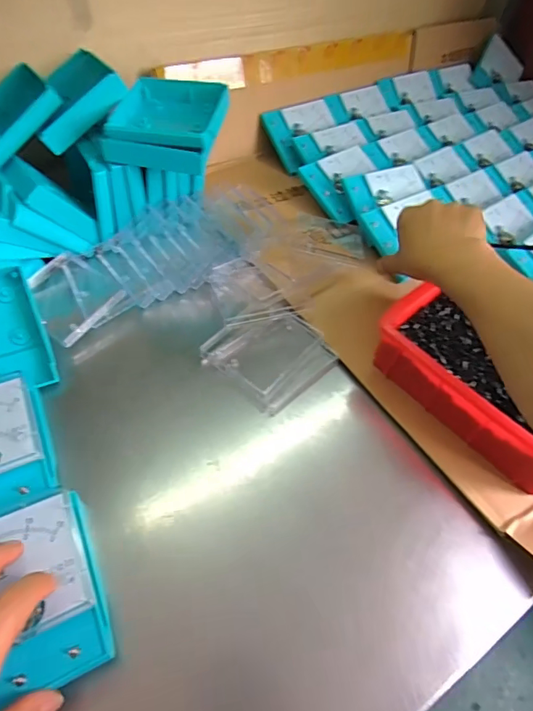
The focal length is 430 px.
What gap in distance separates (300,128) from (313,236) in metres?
0.201

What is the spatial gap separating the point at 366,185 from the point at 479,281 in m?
0.283

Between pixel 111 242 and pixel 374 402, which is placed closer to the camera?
pixel 374 402

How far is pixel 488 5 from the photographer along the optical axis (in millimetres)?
782

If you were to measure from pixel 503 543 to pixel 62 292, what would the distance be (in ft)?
1.655

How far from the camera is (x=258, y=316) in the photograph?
0.456 m

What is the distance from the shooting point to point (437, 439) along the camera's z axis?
0.395m

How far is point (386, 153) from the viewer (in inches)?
24.41

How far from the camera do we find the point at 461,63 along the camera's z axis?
0.773 m

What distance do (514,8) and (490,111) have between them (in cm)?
22.9

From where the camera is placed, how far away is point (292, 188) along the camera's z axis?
0.614 meters

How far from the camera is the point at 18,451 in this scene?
32.4cm

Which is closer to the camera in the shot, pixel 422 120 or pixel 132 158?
pixel 132 158

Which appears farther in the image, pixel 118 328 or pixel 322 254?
pixel 322 254

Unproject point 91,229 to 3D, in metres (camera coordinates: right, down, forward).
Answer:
(-0.198, -0.142, 0.487)

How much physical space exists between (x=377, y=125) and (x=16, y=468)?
26.57 inches

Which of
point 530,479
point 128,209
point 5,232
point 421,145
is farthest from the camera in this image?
point 421,145

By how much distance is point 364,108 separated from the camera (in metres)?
0.683

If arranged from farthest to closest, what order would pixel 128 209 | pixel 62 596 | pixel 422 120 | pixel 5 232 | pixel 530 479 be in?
1. pixel 422 120
2. pixel 128 209
3. pixel 5 232
4. pixel 530 479
5. pixel 62 596

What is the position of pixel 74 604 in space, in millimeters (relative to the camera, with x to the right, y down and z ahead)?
(-120, 156, 269)

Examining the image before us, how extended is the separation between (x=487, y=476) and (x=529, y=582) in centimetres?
8.3

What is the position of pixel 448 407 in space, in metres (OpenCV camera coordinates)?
(0.164, 0.047, 0.387)

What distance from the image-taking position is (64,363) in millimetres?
419
